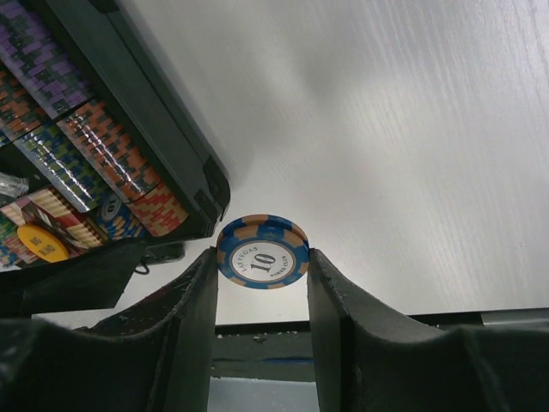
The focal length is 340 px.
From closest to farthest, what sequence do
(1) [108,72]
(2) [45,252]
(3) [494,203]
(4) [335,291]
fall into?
(4) [335,291] < (1) [108,72] < (3) [494,203] < (2) [45,252]

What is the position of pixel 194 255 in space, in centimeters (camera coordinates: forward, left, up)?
(36.8, 8.8, -5.4)

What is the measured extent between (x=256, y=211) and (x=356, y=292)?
0.209m

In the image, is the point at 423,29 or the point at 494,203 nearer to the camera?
the point at 423,29

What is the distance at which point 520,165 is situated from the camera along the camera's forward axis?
0.206 metres

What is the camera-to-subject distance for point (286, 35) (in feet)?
0.649

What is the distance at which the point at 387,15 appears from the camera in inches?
6.95

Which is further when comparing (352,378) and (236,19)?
(236,19)

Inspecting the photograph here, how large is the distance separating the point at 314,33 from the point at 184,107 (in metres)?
0.111

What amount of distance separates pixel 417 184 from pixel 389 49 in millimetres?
95

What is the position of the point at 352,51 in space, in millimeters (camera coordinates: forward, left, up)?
(193, -45, 89)

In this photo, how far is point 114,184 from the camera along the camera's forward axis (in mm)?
228

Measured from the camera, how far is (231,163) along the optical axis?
10.75 inches

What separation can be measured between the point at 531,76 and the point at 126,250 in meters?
0.248

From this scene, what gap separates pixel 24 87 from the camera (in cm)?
21.5

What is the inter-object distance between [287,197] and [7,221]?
0.280 m

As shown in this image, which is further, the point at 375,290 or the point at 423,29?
the point at 375,290

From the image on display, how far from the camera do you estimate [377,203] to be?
0.840 feet

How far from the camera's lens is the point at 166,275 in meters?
0.416

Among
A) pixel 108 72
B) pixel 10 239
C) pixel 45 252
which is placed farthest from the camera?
pixel 10 239

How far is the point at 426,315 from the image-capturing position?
32.2 centimetres

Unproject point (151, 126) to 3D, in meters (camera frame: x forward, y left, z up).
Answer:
(0.219, 0.080, 0.052)

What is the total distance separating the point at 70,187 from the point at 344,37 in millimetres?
213
